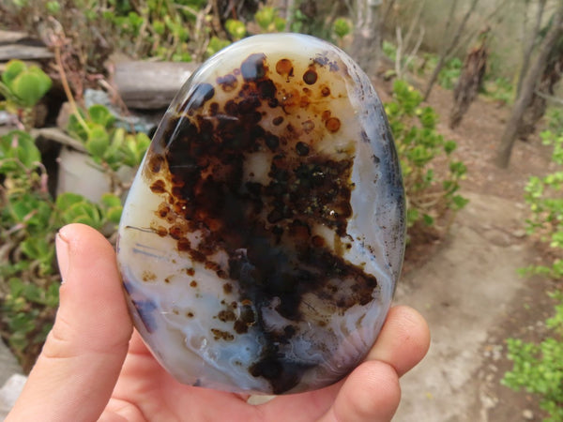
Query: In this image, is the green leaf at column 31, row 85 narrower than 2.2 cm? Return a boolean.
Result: False
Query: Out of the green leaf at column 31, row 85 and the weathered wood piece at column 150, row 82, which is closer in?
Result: green leaf
